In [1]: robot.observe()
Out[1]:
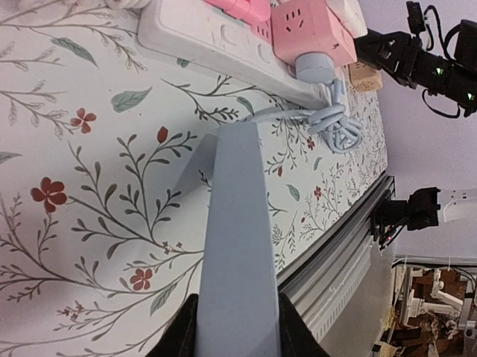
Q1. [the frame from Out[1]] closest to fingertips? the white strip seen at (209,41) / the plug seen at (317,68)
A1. white strip

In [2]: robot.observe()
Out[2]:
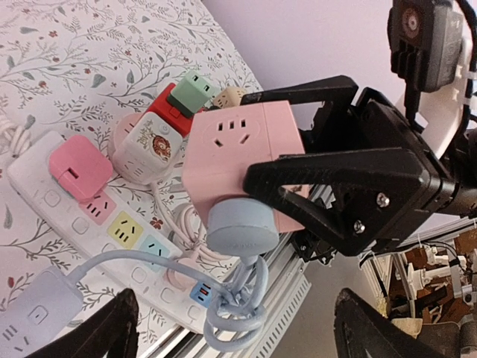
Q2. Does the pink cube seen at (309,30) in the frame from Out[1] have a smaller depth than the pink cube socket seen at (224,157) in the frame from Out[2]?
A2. no

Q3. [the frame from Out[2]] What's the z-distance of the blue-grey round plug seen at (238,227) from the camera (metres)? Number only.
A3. 0.109

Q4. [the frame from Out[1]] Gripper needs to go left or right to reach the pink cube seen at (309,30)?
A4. right

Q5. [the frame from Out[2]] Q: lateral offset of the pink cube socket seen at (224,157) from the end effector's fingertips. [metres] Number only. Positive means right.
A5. -0.006

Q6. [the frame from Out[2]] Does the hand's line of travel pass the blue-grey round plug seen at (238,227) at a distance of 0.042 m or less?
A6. yes

